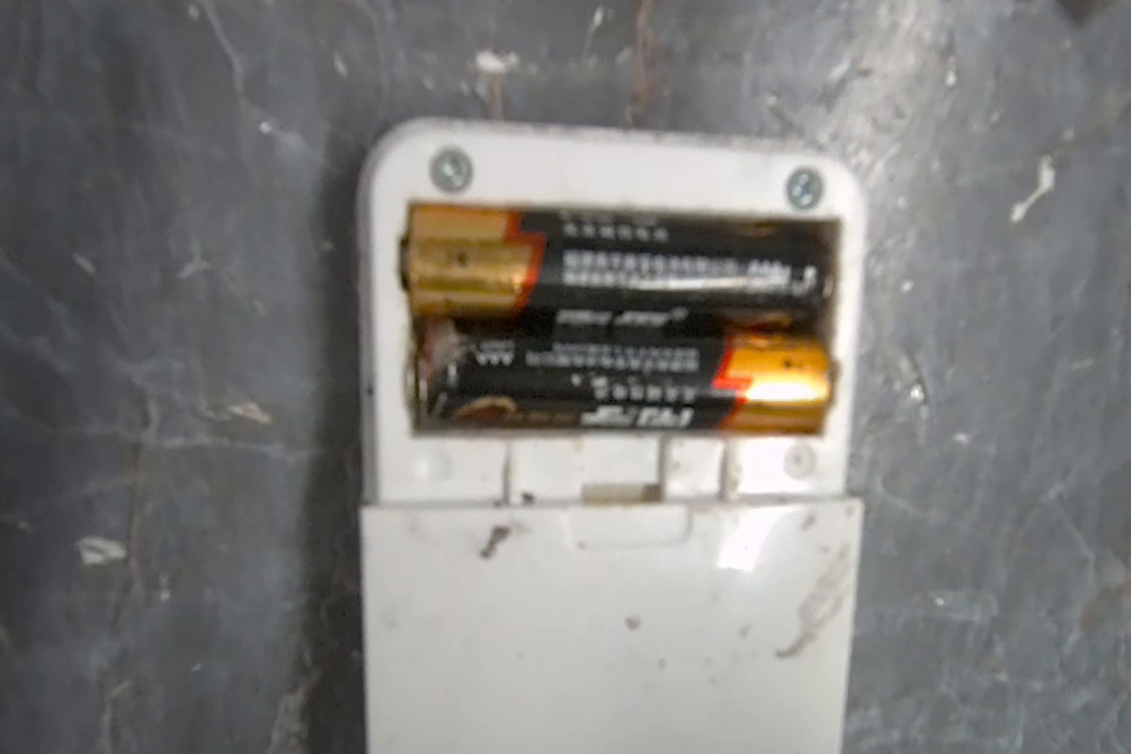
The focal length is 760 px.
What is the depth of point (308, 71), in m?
0.081
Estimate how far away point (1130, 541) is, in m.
0.110
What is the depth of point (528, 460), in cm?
7.9
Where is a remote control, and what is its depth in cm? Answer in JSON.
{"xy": [599, 732], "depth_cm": 8.3}
